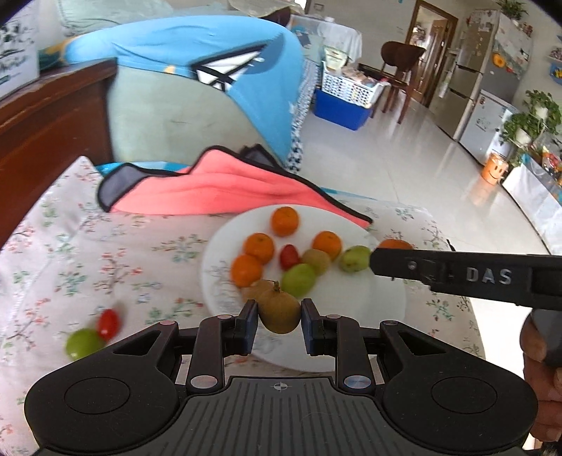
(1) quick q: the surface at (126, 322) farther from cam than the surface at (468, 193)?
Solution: No.
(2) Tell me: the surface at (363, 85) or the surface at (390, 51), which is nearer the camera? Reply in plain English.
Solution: The surface at (363, 85) is the nearer one.
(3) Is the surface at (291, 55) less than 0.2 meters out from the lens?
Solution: No.
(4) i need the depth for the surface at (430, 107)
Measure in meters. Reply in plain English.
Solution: Close to 3.12 meters.
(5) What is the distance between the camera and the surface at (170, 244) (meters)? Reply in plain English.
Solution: Somewhere near 0.27 meters.
